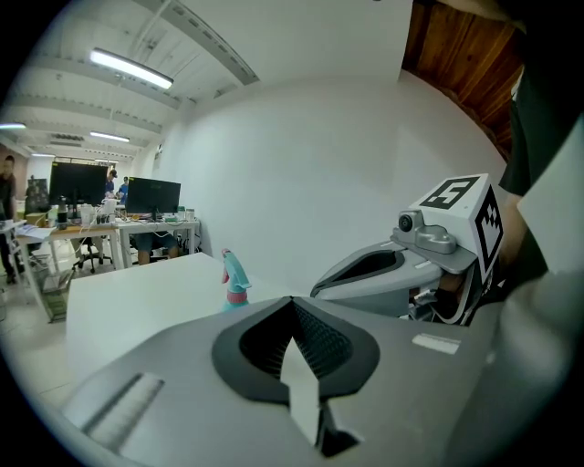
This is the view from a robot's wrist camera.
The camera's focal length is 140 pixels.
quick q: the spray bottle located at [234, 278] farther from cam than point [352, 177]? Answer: No.
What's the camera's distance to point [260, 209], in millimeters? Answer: 1262 millimeters.
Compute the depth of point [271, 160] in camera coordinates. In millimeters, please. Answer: 1181 millimeters.
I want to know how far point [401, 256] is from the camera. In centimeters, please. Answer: 9 centimeters.
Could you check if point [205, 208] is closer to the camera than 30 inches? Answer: No.
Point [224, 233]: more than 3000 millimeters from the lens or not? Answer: No.
